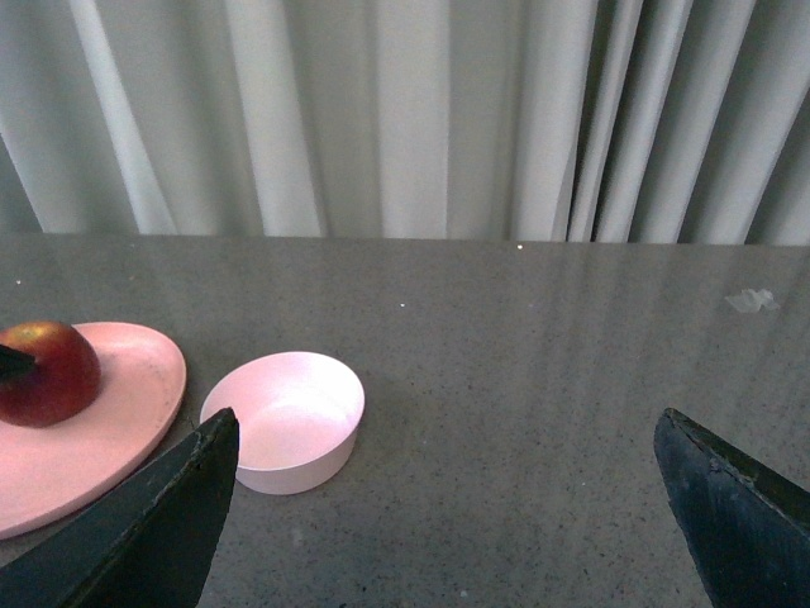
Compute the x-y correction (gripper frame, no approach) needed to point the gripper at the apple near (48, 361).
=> left 29.4 centimetres and down 16.6 centimetres
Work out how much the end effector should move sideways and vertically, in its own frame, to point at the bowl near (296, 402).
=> left 10.4 centimetres and down 22.0 centimetres
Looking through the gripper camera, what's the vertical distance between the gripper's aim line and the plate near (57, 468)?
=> down 22.6 centimetres
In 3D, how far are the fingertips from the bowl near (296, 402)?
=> 35.9 centimetres
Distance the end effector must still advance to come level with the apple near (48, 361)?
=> 24.8 centimetres
